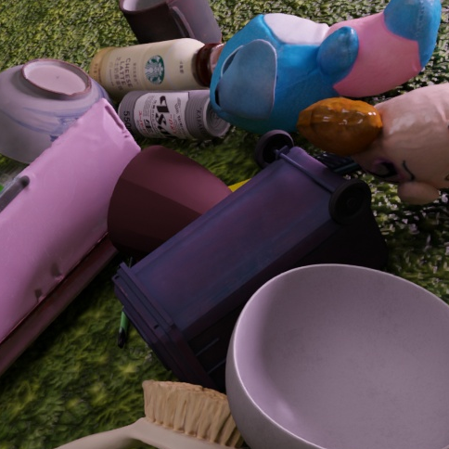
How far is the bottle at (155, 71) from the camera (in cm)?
82.2
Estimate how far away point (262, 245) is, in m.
0.505
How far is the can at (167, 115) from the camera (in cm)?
77.9
